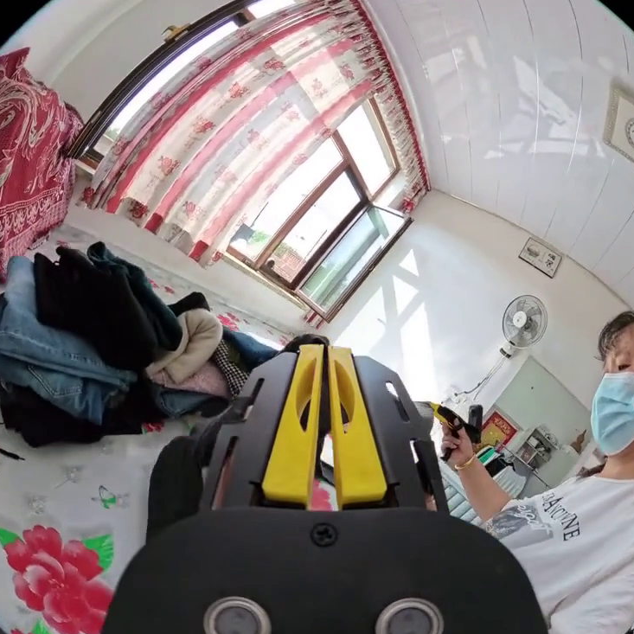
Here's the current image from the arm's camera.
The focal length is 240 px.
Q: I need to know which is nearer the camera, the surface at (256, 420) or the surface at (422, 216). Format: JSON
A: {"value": "surface at (256, 420)"}
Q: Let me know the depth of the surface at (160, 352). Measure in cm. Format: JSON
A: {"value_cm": 70}
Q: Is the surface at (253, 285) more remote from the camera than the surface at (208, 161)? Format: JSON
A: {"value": true}
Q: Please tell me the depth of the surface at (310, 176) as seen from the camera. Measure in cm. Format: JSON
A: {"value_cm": 238}
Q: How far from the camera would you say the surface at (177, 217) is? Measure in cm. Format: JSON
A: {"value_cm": 172}
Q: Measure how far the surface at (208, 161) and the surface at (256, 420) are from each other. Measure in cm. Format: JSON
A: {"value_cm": 214}
